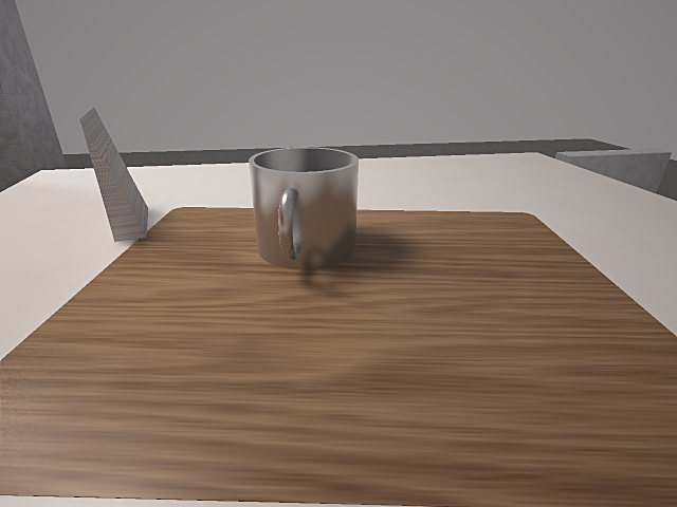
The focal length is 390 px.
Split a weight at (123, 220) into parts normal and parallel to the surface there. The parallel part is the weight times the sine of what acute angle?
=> 90°.
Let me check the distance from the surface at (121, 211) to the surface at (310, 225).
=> 18.9 cm.
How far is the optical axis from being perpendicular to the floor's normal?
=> 27°.
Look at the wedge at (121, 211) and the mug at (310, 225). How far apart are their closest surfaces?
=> 11.3 cm.
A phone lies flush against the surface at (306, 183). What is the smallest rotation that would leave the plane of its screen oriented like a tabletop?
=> 90°.
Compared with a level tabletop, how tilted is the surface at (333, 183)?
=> 90°.
